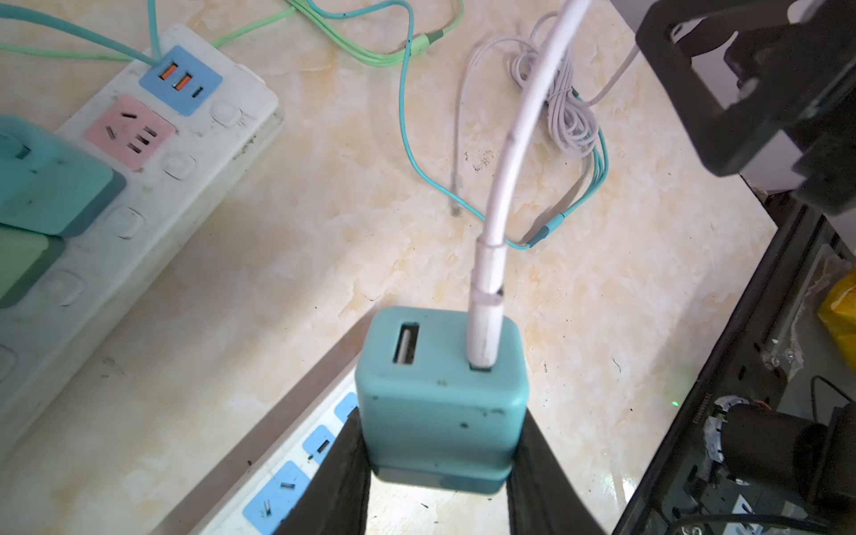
How far away from the viewer does the teal cube plug at column 441, row 413 sit? Round it. Answer in a sentence.
The depth at the teal cube plug at column 441, row 413 is 0.07 meters.

How far away from the viewer does the long power strip at column 185, row 158 sit? Round it. Answer in a sentence.
The depth at the long power strip at column 185, row 158 is 0.18 meters.

For a 0.018 meters opening, is the teal cube plug at column 441, row 413 narrow enough? (Y/N)
N

